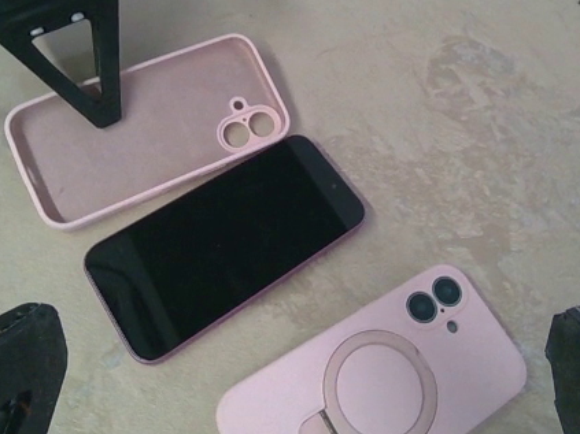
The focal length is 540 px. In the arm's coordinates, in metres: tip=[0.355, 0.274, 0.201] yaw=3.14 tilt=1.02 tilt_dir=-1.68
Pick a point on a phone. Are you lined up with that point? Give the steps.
Phone: at (199, 256)
Spot straight below the gripper: (243, 424)
Gap right in the picture ≈ -0.028 m
Gap up in the picture ≈ 0.080 m
Picture right, in the arm's axes = (cos(yaw), sin(yaw)) = (cos(3.14), sin(3.14)) = (-1.000, 0.002)
Picture up, in the arm's axes = (-sin(yaw), cos(yaw)) = (-0.002, -1.000)
Move = gap right · picture right + gap up · picture up = -0.028 · (-1.000, 0.002) + 0.080 · (-0.002, -1.000) = (0.028, -0.080) m
New position = tip + move = (0.355, 0.274) + (0.028, -0.080) = (0.383, 0.194) m
Distance to move = √(0.028² + (-0.080)²) = 0.085 m
Lined up (within 0.02 m)? 0.085 ≥ 0.02, so no
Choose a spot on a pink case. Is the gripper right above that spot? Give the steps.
Pink case: at (189, 99)
Spot straight below the gripper: (243, 424)
Gap right in the picture ≈ -0.044 m
Gap up in the picture ≈ 0.184 m
Picture right, in the arm's axes = (cos(yaw), sin(yaw)) = (cos(3.14), sin(3.14)) = (-1.000, 0.002)
Picture up, in the arm's axes = (-sin(yaw), cos(yaw)) = (-0.002, -1.000)
Move = gap right · picture right + gap up · picture up = -0.044 · (-1.000, 0.002) + 0.184 · (-0.002, -1.000) = (0.044, -0.184) m
New position = tip + move = (0.355, 0.274) + (0.044, -0.184) = (0.399, 0.090) m
Distance to move = √(0.044² + (-0.184)²) = 0.189 m
Lined up (within 0.02 m)? 0.189 ≥ 0.02, so no
